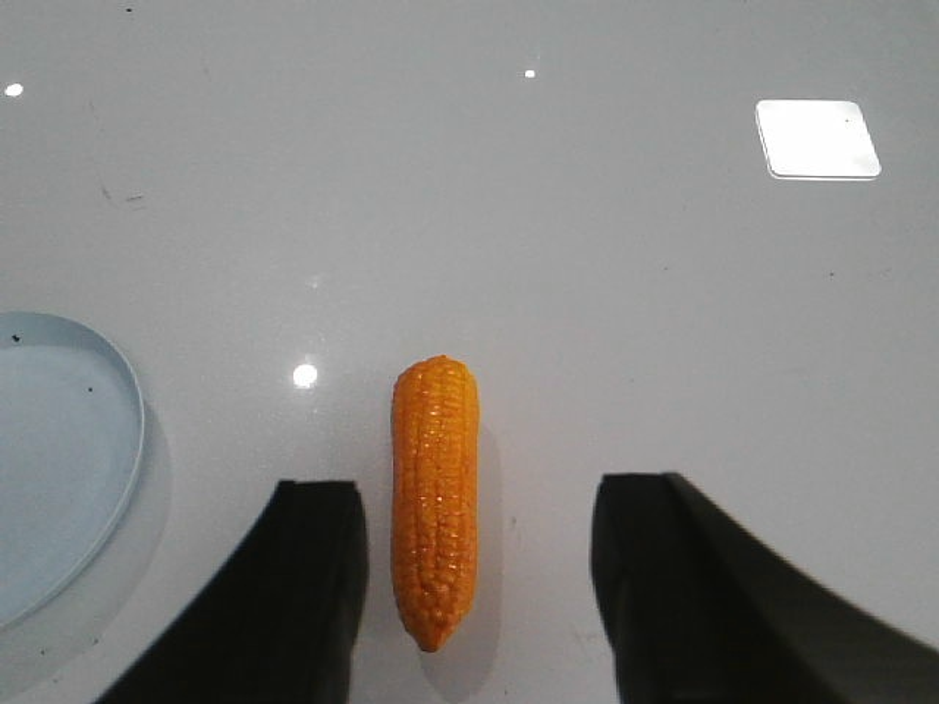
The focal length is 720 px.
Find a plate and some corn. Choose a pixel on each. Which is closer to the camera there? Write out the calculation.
Plate: at (69, 389), depth ≈ 40.3 cm
Corn: at (435, 409), depth ≈ 34.3 cm
Compare the depths: 34.3 < 40.3
Closer to the camera: corn
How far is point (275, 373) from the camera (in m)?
0.408
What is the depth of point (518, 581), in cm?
34.4
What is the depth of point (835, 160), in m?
0.489
